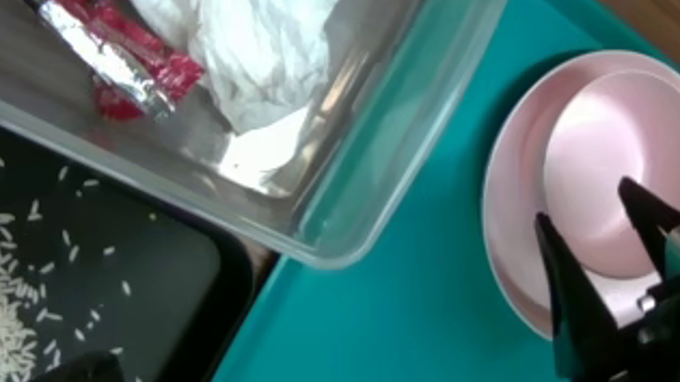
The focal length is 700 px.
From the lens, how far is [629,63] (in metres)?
0.40

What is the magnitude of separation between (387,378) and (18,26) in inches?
10.12

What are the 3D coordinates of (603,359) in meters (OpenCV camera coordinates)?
(0.110, 0.071, 0.283)

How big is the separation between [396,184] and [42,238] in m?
0.17

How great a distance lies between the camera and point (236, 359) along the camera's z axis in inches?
14.86

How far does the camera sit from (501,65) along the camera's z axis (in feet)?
1.33

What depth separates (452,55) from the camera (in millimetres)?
295

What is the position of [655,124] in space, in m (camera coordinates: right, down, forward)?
(0.202, -0.042, 0.422)

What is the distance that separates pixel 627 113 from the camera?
16.52 inches

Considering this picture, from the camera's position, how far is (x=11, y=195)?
0.35 meters

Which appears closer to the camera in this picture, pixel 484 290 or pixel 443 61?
pixel 443 61

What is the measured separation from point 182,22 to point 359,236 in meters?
0.13

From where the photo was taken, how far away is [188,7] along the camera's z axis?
0.32m

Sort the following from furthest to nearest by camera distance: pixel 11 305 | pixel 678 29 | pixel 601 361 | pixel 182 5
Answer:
pixel 678 29 → pixel 11 305 → pixel 182 5 → pixel 601 361

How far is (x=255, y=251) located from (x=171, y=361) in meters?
0.07

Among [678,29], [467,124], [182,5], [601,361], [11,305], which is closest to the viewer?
[601,361]

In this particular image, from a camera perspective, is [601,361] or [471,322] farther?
[471,322]

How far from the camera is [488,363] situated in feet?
1.39

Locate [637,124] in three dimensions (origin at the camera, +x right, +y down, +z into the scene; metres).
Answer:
(0.190, -0.042, 0.423)

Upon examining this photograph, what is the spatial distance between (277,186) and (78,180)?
0.09 metres

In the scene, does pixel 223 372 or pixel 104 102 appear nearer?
pixel 104 102

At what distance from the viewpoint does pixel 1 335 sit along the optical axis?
351mm

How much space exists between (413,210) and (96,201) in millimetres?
161
